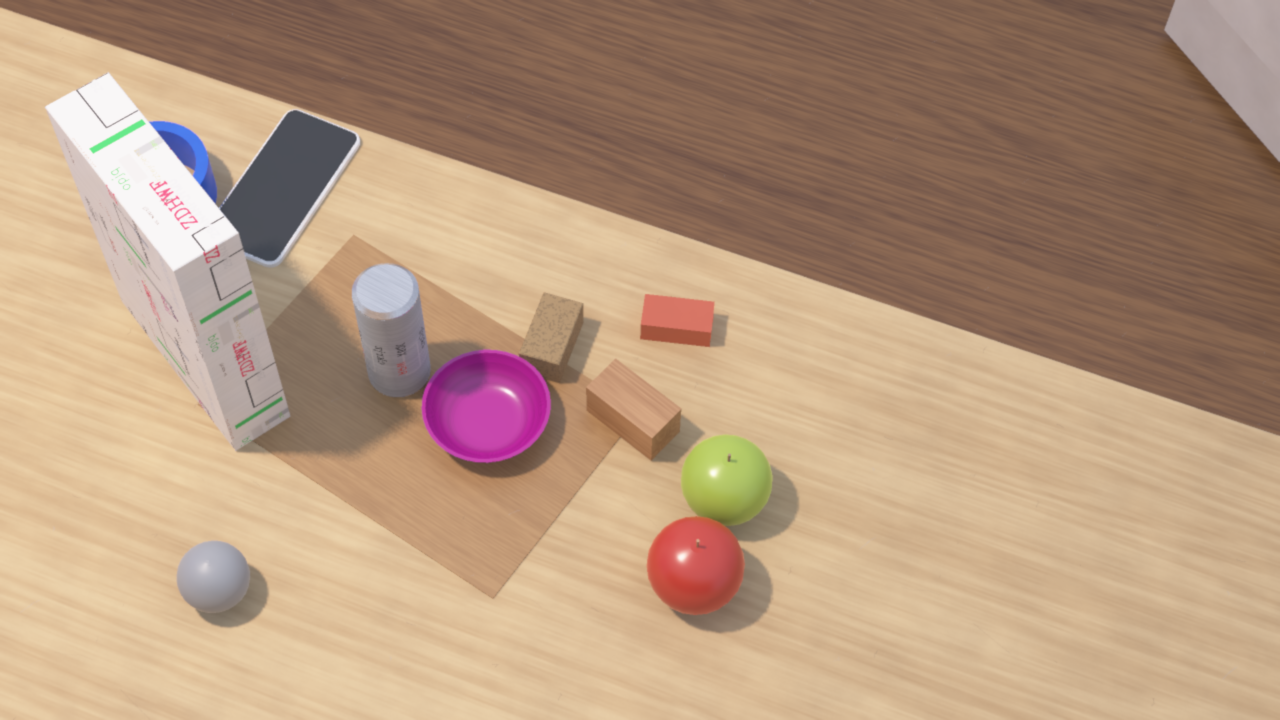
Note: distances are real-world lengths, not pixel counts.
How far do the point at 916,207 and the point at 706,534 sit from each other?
1152mm

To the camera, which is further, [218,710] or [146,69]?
[146,69]

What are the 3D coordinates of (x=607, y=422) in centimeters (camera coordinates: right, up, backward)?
(-2.7, -5.2, -167.2)

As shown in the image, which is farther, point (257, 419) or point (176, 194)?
point (257, 419)

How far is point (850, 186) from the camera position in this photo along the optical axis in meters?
2.629

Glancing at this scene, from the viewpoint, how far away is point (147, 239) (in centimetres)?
144.1

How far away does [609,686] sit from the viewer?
1.565 meters

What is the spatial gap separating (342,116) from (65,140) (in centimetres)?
118.3

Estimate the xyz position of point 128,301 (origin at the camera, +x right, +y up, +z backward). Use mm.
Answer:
(-434, 50, -1698)

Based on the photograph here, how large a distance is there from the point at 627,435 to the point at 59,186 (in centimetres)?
57.1

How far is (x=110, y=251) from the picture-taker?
1.625 meters

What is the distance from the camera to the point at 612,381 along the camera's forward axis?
165.5 cm

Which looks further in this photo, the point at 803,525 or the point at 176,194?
the point at 803,525

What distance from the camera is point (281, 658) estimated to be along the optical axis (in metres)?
1.572

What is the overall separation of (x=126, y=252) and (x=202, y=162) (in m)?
0.215

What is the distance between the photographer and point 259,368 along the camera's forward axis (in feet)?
5.223

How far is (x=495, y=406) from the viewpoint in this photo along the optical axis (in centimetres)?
168.2
